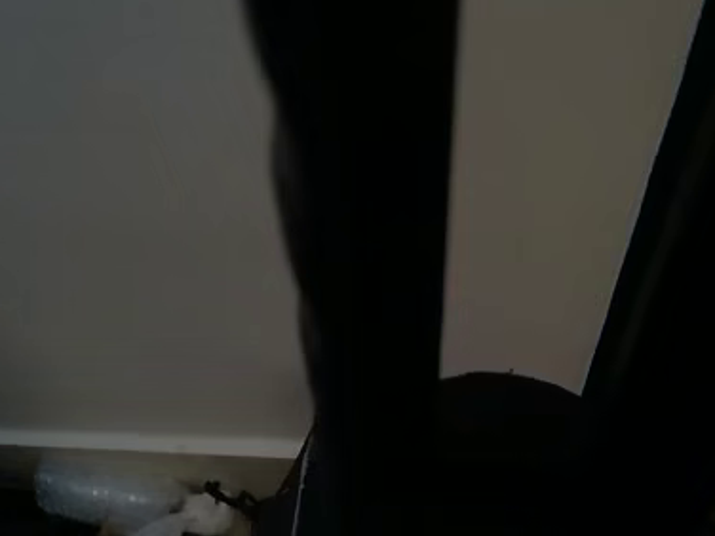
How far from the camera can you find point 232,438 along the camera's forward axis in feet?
2.393

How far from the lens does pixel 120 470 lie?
75.1 centimetres

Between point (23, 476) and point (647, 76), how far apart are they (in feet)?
2.257

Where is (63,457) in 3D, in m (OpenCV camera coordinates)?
(-0.287, 0.185, 0.753)

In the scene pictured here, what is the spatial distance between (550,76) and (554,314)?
7.99 inches

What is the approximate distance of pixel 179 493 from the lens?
75.1 cm

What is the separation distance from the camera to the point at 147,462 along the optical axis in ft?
2.439

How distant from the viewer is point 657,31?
39.4cm

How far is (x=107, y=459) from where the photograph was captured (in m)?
0.745

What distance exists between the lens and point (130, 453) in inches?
29.07

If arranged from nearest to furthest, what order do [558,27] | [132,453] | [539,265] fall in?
[558,27], [539,265], [132,453]

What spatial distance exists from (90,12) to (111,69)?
34 millimetres

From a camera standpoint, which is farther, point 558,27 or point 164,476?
point 164,476

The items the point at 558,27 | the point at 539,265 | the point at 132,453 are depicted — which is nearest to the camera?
the point at 558,27

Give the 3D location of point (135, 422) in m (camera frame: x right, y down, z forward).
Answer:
(-0.208, 0.146, 0.724)

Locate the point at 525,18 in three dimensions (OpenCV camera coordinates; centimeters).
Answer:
(8.6, -12.8, 39.4)

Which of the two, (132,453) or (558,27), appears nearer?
(558,27)

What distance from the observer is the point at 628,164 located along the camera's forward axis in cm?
45.7

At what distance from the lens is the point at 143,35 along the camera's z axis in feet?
1.380

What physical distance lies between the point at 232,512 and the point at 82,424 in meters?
0.166

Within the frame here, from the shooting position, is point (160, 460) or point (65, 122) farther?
point (160, 460)

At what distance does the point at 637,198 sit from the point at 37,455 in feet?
1.989

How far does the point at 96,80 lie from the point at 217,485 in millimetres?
448
